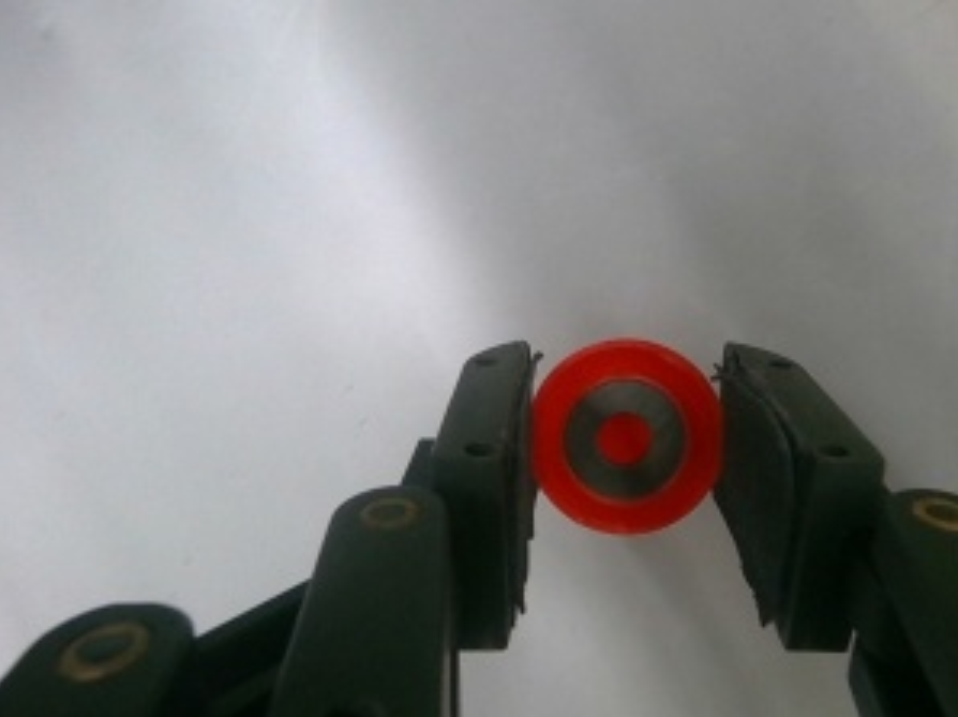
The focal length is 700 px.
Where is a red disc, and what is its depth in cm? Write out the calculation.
Pixel: (641, 364)
Endpoints: (628, 342), (628, 532)
Size in pixels = 532 - 342 = 190 px
Physical size: about 2.5 cm
Distance = focal length * physical size / size in pixels = 700 * 2.5 / 190 = 9.2 cm
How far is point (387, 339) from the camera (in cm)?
14.6
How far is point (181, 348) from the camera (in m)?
0.15
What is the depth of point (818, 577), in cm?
7.8
